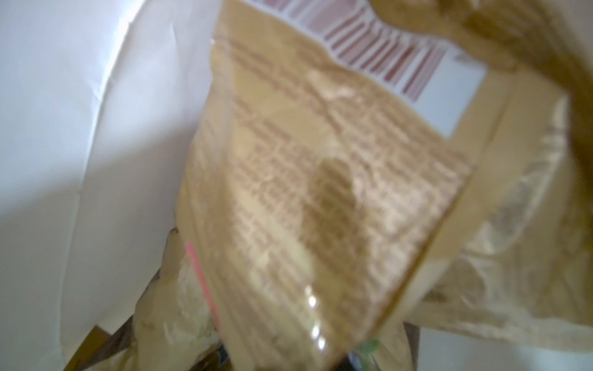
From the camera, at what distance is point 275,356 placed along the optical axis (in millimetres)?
54

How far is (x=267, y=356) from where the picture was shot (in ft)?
0.180

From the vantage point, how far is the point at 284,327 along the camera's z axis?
53 mm

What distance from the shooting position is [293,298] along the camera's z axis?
5.4 centimetres

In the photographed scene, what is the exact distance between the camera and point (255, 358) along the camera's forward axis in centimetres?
5.6

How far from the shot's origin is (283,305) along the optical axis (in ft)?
0.178

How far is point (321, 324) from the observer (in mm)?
52

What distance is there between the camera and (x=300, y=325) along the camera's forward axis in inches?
2.07

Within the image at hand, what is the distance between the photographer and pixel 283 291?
0.180 ft
